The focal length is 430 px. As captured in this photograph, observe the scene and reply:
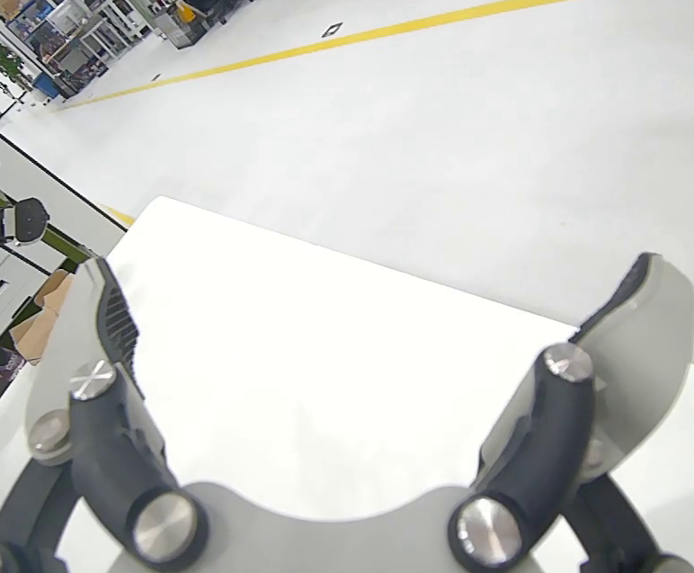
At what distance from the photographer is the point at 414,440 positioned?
0.329 m

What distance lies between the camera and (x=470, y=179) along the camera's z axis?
4.182 feet

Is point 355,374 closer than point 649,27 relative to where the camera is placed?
Yes

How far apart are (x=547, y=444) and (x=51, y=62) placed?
20.590 feet

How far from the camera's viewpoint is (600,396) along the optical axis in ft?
0.264

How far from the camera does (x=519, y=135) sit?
1.257m

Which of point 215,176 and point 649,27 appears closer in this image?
point 649,27

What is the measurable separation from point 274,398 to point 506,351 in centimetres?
22.0

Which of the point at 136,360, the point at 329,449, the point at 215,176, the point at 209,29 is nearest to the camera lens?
the point at 329,449

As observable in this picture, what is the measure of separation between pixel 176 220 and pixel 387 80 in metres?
1.426

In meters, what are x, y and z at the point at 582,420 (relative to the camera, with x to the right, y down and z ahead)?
(0.039, 0.022, 0.072)

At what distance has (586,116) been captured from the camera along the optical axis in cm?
116.4

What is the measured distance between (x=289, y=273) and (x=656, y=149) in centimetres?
103.3

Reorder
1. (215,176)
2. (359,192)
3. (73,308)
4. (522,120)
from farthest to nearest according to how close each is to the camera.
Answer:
(215,176) → (359,192) → (522,120) → (73,308)

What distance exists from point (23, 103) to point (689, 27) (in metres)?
6.699

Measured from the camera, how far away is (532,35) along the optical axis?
1467mm

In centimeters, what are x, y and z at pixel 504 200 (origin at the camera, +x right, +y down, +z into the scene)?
(43.7, -24.1, 116.6)

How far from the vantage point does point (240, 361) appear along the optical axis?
470mm

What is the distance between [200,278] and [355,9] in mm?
2460

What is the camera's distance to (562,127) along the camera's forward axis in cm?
118.7

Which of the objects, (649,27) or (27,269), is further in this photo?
(27,269)

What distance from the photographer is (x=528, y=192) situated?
3.745ft

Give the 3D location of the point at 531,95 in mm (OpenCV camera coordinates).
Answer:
(603, -622, 1315)
